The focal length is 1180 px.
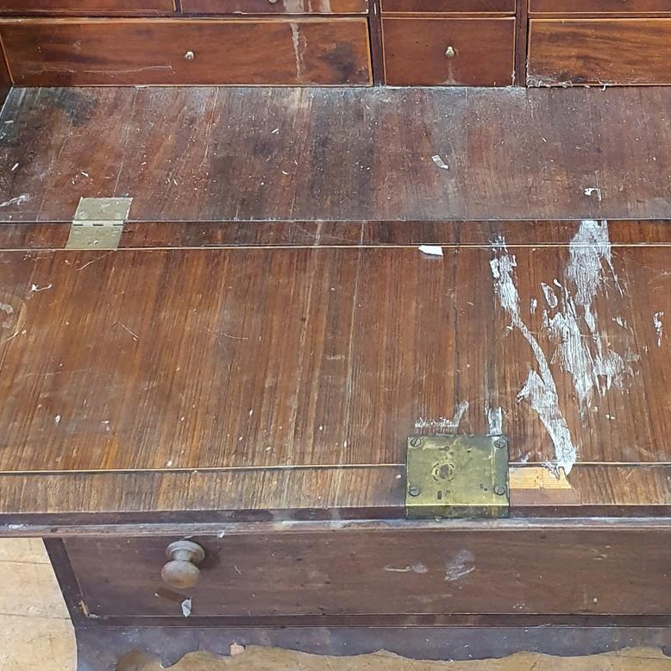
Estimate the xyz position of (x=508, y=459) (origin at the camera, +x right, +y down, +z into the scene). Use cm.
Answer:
(21, 15, 144)

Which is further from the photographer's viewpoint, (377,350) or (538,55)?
(538,55)

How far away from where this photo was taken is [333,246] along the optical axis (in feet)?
5.53

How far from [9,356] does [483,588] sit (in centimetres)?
75

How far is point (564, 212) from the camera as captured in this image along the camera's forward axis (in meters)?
1.69

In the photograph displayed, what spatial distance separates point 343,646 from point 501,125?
85 centimetres

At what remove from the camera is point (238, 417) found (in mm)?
1513

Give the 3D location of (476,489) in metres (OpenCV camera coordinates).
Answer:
(0.17, 0.18, 1.41)

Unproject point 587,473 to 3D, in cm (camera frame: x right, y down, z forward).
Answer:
(30, 17, 142)

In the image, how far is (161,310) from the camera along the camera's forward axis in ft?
5.37

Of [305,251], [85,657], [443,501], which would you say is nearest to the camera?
[443,501]

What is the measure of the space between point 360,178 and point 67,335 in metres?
0.48

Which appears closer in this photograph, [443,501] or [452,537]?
[443,501]

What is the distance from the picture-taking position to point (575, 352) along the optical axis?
153cm

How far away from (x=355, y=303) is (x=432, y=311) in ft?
0.35

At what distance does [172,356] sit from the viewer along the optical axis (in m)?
1.58

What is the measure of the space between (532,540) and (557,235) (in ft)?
1.43

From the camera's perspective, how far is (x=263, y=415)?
4.95ft

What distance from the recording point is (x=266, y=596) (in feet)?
5.94

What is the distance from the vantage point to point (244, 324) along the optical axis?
161 cm

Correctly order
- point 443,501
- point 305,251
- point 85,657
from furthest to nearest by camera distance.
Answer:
1. point 85,657
2. point 305,251
3. point 443,501

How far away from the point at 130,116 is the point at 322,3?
1.15 ft
